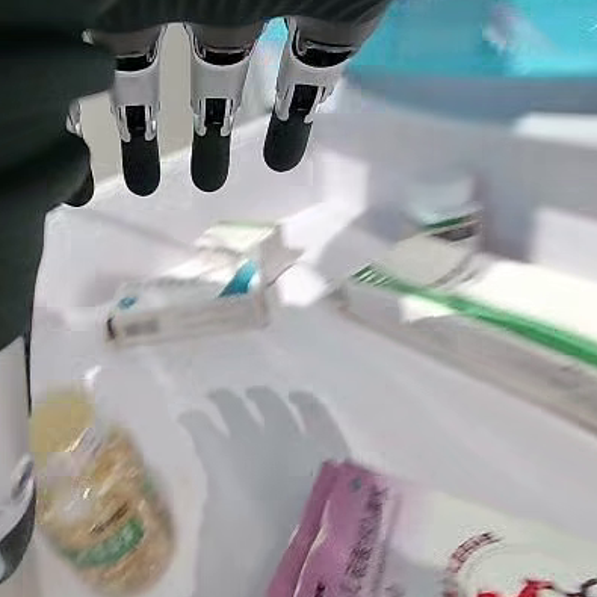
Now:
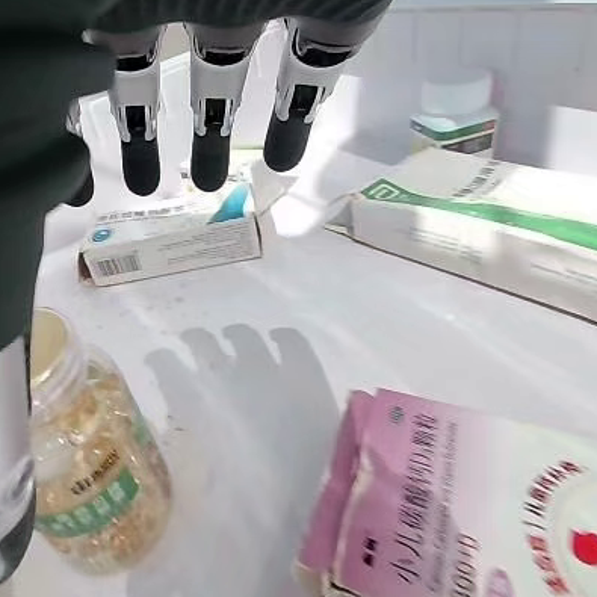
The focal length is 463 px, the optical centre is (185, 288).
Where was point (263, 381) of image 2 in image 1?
[257, 442]
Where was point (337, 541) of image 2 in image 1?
[296, 585]
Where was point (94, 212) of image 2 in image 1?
[120, 279]
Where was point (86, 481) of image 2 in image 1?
[102, 526]
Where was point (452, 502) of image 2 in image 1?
[388, 560]
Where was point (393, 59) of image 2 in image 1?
[389, 155]
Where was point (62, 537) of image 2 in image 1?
[82, 569]
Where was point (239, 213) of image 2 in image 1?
[246, 288]
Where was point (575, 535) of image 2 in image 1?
[480, 593]
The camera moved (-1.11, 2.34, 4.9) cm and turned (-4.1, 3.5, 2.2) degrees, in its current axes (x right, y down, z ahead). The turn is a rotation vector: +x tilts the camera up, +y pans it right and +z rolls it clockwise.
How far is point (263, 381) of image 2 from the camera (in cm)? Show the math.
Match in image 1: (257, 442)
Lens distortion: small
Corrected for the turn = (257, 442) rotated by (4.1, -3.5, -2.2) degrees = (232, 403)
Disparity in x = 232 − 263 = -31 px
Pixels from centre = 232 − 185 = 47 px
Depth = (focal length × move right − pixels from centre × move ahead) / disparity = (463 × (-1.11) − 47 × 4.9) / (-31) = (-513.93 − 230.3) / (-31) = -744.23 / (-31) = 24.0 cm
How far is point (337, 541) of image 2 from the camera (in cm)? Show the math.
Match in image 1: (296, 585)
Lens distortion: small
Corrected for the turn = (296, 585) rotated by (4.1, -3.5, -2.2) degrees = (273, 533)
Disparity in x = 273 − 337 = -64 px
Pixels from centre = 273 − 185 = 88 px
Depth = (focal length × move right − pixels from centre × move ahead) / disparity = (463 × (-1.11) − 88 × 4.9) / (-64) = (-513.93 − 431.2) / (-64) = -945.13 / (-64) = 14.8 cm
